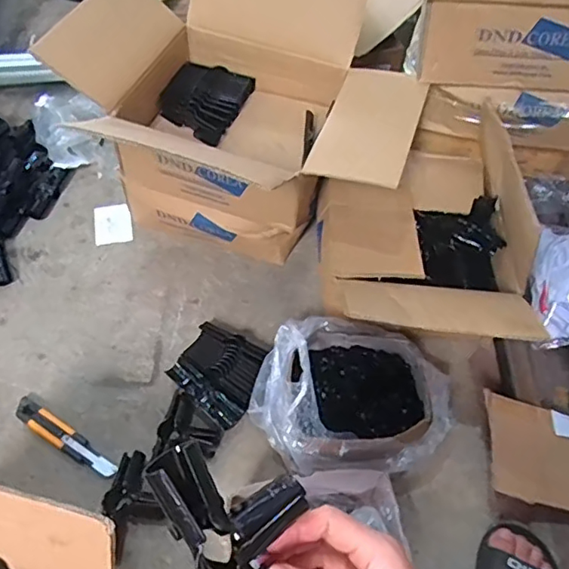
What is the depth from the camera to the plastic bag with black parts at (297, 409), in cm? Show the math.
Edge pixels: (250, 397), (450, 397)
Actual span parallel to the image plane ~ 28.2 cm
Span in the image = 450 - 250 = 200 px
Focal length ~ 560 px
Distance = focal length * actual span / span in the image = 560 * 28.2 / 200 = 79.0 cm
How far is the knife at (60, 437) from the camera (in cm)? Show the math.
Edge pixels: (18, 404), (115, 474)
Actual span parallel to the image plane ~ 17.1 cm
Span in the image = sqrt((115 - 18)**2 + (474 - 404)**2) = 120 px
Distance = focal length * actual span / span in the image = 560 * 17.1 / 120 = 79.8 cm
